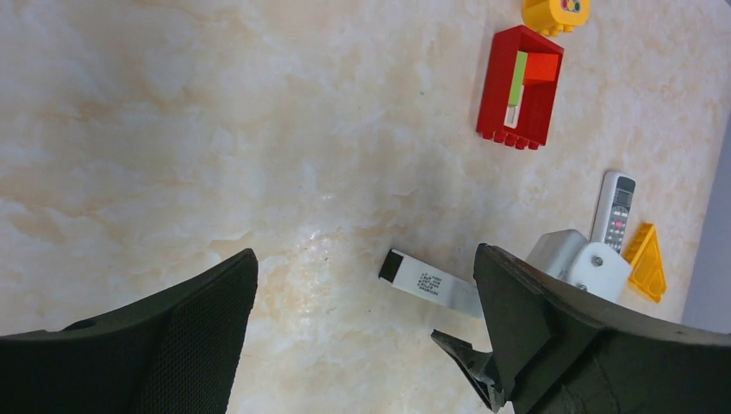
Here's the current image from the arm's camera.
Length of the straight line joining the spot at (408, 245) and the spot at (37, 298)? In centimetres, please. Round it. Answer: approx. 26cm
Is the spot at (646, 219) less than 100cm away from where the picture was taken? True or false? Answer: true
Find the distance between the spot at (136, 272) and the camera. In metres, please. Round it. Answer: approx. 0.24m
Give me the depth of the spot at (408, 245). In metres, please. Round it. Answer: approx. 0.34m
